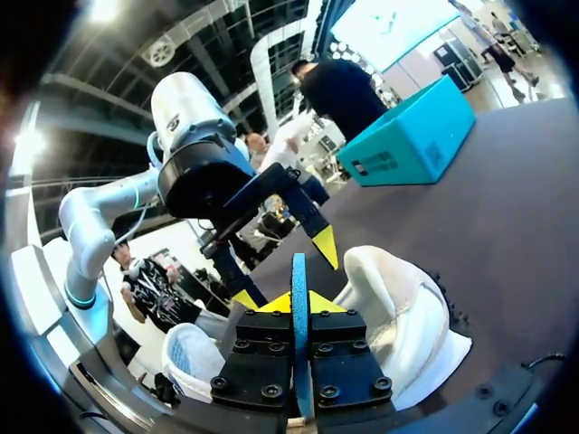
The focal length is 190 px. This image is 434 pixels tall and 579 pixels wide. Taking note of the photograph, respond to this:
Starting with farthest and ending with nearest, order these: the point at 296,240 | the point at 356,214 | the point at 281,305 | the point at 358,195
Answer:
the point at 296,240 > the point at 358,195 > the point at 356,214 > the point at 281,305

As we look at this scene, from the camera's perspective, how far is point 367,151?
1.368 ft

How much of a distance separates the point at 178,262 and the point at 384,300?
330.0 centimetres

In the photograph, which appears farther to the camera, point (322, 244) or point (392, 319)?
point (322, 244)

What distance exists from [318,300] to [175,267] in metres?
3.144

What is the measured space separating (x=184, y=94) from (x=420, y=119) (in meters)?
0.385

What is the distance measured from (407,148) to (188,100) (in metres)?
0.357

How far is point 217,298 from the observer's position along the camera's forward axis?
2.825 m

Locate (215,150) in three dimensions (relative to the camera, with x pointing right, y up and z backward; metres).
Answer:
(-0.068, 0.056, -0.131)

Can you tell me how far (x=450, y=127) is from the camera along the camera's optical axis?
0.275 meters

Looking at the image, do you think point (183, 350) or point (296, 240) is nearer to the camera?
point (183, 350)

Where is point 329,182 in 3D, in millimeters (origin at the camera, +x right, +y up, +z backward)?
(574, 840, -3900)

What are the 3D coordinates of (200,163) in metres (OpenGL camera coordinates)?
(-0.071, 0.042, -0.116)

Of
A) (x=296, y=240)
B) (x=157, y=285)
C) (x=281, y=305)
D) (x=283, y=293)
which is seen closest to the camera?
(x=281, y=305)

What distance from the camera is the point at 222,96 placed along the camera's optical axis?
4.307 meters

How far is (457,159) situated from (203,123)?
1.418 ft

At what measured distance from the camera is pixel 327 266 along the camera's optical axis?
383 millimetres

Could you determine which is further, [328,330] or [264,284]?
[264,284]

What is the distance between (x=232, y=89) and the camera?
4343mm

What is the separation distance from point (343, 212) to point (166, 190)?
50.5 centimetres

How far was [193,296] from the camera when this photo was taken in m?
2.366

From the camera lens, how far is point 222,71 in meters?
3.467

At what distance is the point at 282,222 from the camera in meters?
2.784
